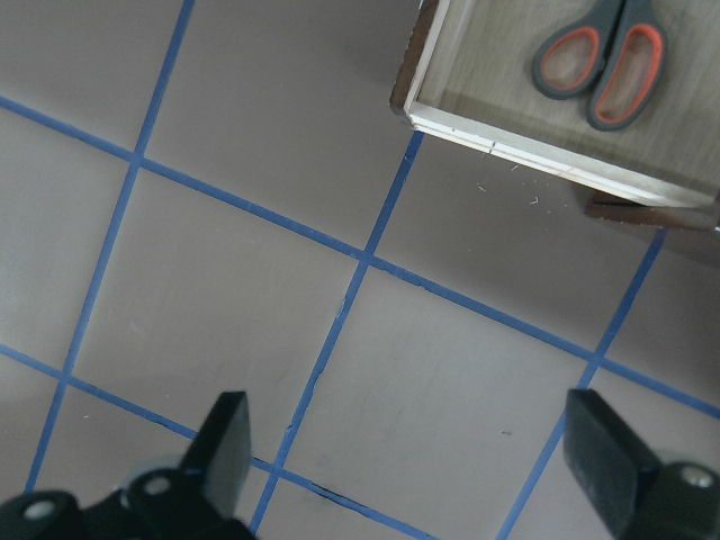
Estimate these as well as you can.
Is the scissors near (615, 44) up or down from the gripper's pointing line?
up
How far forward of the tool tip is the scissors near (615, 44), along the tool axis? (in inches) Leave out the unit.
7.6
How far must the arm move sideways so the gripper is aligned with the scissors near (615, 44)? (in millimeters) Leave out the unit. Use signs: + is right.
+133
